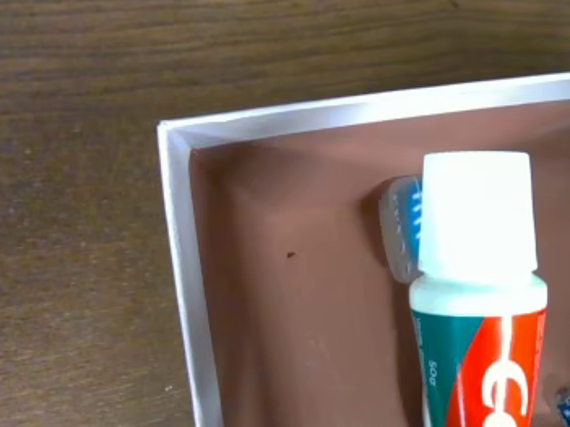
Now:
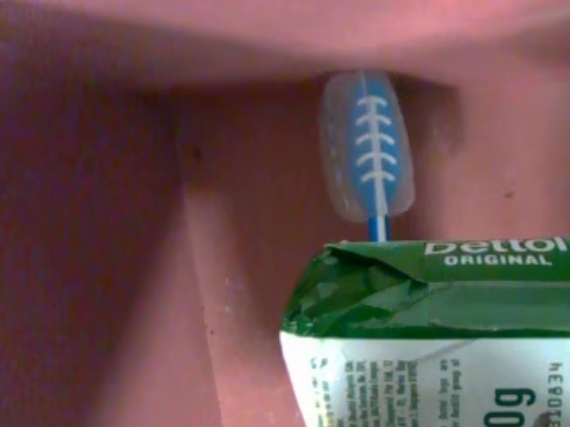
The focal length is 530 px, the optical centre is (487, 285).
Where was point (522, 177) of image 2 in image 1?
hidden
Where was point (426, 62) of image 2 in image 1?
hidden
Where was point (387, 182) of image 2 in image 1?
hidden
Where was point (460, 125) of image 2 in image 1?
hidden
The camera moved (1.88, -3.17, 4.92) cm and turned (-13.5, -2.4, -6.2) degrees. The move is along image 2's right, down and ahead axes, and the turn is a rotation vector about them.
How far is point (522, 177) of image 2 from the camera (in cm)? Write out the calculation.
Match in image 1: hidden, so can't triangulate
Estimated depth ≈ 16.0 cm
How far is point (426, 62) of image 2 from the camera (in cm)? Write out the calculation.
Match in image 1: hidden, so can't triangulate
Estimated depth ≈ 12.8 cm
